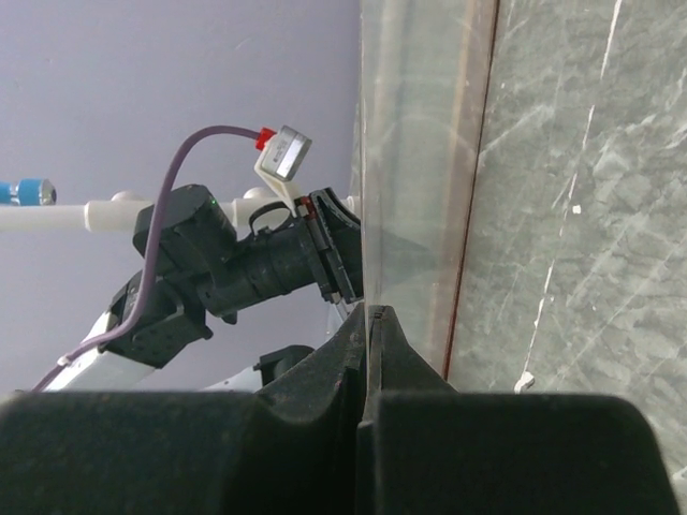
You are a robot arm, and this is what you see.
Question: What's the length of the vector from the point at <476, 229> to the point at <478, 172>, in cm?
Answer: The distance is about 4.8 centimetres.

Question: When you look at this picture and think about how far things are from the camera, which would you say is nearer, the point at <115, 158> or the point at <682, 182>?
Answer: Should be the point at <682, 182>.

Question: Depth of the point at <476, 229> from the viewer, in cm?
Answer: About 38.7 centimetres from the camera.

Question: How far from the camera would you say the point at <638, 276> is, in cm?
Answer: About 22.8 centimetres.

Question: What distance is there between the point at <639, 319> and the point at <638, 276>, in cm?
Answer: They're about 2.2 centimetres apart.

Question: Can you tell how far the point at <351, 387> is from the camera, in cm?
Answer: I'd say 8.2 centimetres.

